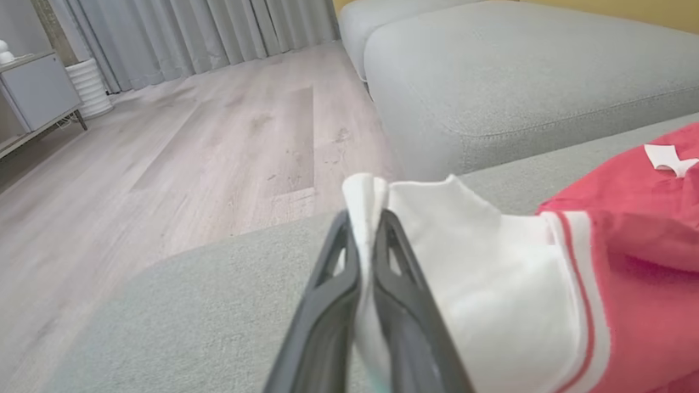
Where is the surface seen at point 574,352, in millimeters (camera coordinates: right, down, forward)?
(61, 43, 110)

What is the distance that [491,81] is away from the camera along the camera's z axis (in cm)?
67.6

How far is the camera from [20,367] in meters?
0.876

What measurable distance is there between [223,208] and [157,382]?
3.373 ft

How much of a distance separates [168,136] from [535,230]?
216.6 cm

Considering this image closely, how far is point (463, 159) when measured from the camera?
0.599 m

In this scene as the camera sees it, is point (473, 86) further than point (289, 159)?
No

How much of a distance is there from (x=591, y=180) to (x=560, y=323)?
9.70 inches

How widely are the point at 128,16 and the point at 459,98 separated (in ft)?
11.124

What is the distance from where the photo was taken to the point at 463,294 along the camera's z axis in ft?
0.356

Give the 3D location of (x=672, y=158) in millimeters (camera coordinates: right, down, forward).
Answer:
(262, -31, 321)

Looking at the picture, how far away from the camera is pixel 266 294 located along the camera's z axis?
1.094ft

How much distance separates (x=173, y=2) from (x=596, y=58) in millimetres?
3338

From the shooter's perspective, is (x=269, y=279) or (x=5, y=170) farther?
(x=5, y=170)

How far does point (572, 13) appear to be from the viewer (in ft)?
3.229

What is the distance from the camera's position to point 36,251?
4.330 feet

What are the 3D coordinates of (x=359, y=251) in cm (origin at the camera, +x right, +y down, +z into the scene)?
(0.2, 1.1, 8.7)

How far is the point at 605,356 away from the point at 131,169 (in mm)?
1953

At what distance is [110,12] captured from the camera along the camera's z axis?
318.3 centimetres

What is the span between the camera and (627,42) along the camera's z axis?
0.694 m

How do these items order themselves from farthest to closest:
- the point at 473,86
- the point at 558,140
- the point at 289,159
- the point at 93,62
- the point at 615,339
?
the point at 93,62, the point at 289,159, the point at 473,86, the point at 558,140, the point at 615,339

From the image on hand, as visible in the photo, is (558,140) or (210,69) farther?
(210,69)

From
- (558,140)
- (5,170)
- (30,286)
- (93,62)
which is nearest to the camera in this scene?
(558,140)
